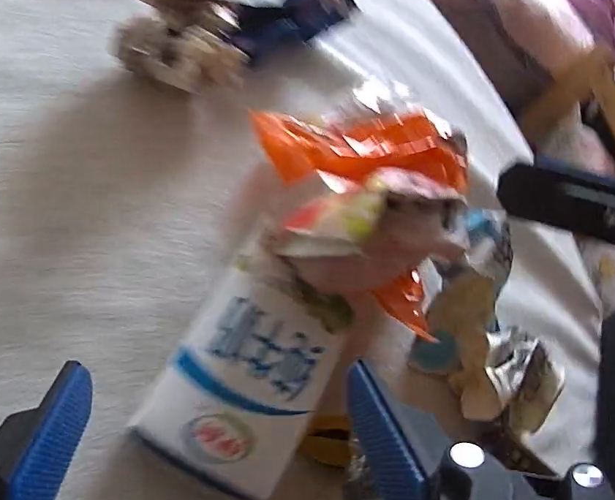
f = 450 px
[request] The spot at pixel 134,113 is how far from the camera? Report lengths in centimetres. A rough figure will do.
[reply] ~22 centimetres
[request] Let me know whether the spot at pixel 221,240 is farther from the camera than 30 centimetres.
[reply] no
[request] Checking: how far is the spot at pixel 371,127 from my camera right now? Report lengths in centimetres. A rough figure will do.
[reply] ~21 centimetres
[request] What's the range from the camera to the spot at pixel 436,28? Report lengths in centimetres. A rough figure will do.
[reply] ~43 centimetres
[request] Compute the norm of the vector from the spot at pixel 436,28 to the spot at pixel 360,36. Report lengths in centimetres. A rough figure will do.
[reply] ~14 centimetres
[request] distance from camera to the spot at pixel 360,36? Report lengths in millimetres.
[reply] ~352 millimetres
